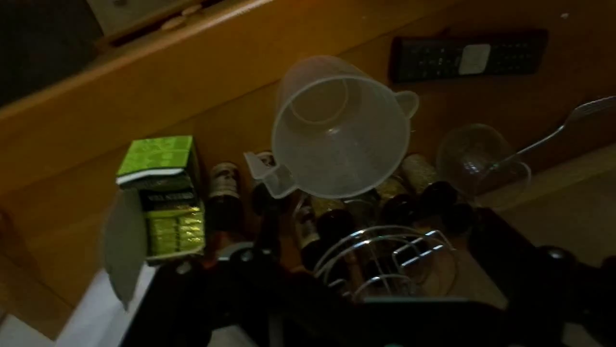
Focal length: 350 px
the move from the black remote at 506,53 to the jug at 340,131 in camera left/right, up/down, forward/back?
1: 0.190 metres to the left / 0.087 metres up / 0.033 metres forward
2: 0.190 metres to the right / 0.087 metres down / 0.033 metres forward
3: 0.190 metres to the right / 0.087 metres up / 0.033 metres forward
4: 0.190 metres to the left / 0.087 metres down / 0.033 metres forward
4
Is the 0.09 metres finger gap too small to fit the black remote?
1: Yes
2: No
2
